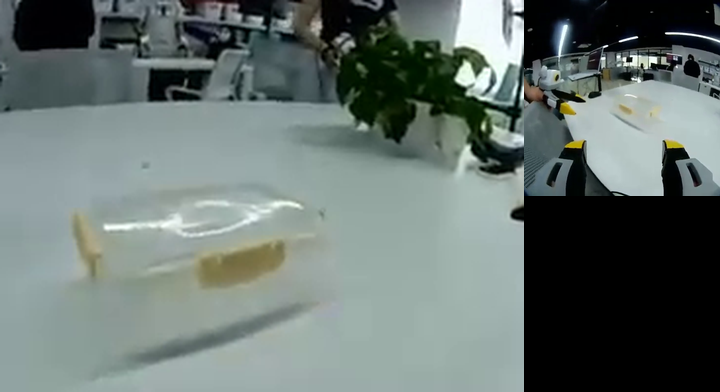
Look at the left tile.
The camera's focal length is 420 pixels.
From where this photo was taken, how far away is the green potted plant at [416, 87]? No need to be exact. Spell it out. Eighty-one centimetres.
If I'm looking through this camera, how far away is the surface at [283, 308]? No need to be exact. Spell it out. Thirty-two centimetres.
From where this photo was taken, how far away is the yellow latch at [242, 263]? No need to be exact. Spell it out. Twenty-six centimetres.
